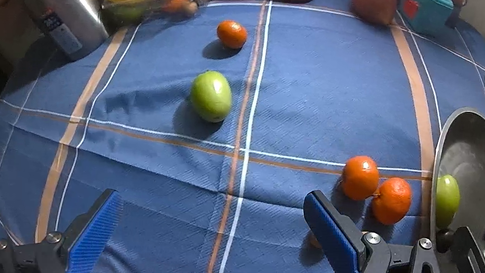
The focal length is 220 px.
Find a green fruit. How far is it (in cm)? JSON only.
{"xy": [210, 96], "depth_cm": 19.3}
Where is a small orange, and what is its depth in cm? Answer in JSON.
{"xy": [360, 175], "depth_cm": 13.7}
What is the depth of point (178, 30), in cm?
29.1
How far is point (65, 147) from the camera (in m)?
0.245
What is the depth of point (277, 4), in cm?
27.7
